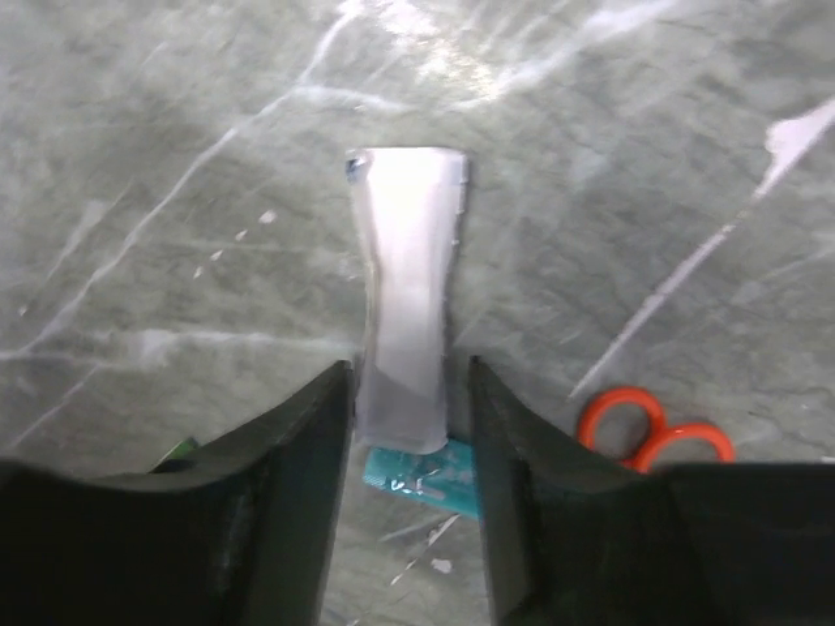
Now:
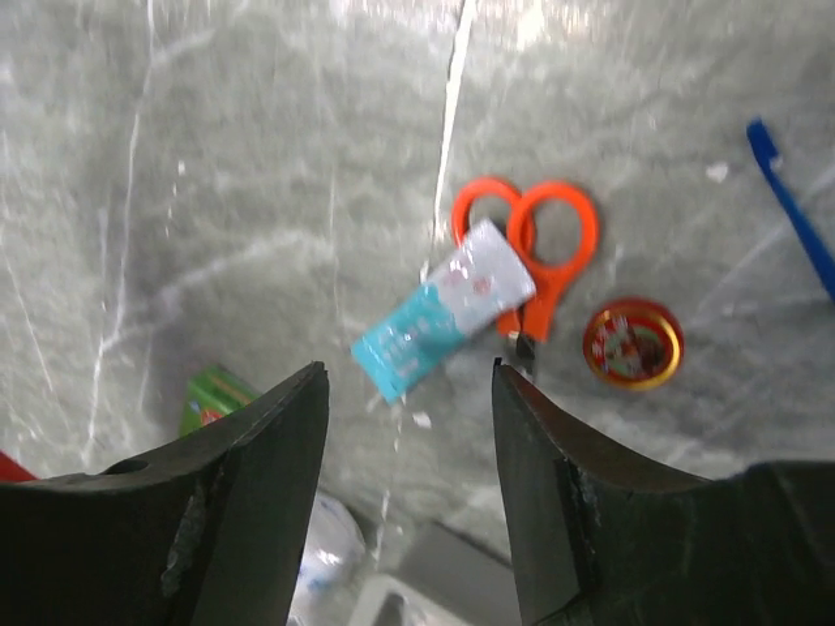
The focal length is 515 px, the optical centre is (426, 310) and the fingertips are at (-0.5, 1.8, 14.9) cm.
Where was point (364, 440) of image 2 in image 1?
[356, 565]
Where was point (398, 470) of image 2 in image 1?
[384, 602]
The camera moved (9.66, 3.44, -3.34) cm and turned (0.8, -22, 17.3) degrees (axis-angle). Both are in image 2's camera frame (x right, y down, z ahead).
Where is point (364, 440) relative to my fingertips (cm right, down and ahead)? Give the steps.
In image 1: (356, 565)
Lens distortion: small
Without the rotation = (356, 565) rotated by (-0.8, 22, -17.3) degrees = (641, 566)
Disparity in x = 641 - 364 = 277 px
Pixels from centre = 641 - 426 = 215 px
Depth = (focal length · move right - pixels from centre · move ahead) / disparity = (515 · 9.66 - 215 · (-3.34)) / 277 = (4974.9 - (-718.1)) / 277 = 5693 / 277 = 20.6 cm
Right of the camera = (x - centre x) · depth / focal length = (364 - 426) · 20.6 / 515 = -2.5 cm
Down from the camera = (y - centre y) · depth / focal length = (440 - 310) · 20.6 / 515 = 5.2 cm
From the fingertips = (right, down, depth) - fingertips = (-2.5, 5.2, 20.6) - (-0.5, 1.8, 14.9) = (-2.0, 3.4, 5.7) cm
Between the fingers? no
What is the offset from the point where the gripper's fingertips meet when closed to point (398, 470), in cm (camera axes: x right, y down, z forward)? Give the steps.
In image 1: (384, 602)
Lens distortion: small
Without the rotation = (384, 602) rotated by (-0.8, 22, -17.3) degrees = (685, 603)
Disparity in x = 685 - 398 = 287 px
Pixels from centre = 685 - 426 = 259 px
Depth = (focal length · move right - pixels from centre · move ahead) / disparity = (515 · 9.66 - 259 · (-3.34)) / 287 = (4974.9 - (-865.06)) / 287 = 5839.96 / 287 = 20.3 cm
Right of the camera = (x - centre x) · depth / focal length = (398 - 426) · 20.3 / 515 = -1.1 cm
Down from the camera = (y - centre y) · depth / focal length = (470 - 310) · 20.3 / 515 = 6.3 cm
From the fingertips = (right, down, depth) - fingertips = (-1.1, 6.3, 20.3) - (-0.5, 1.8, 14.9) = (-0.6, 4.5, 5.4) cm
Between the fingers? no
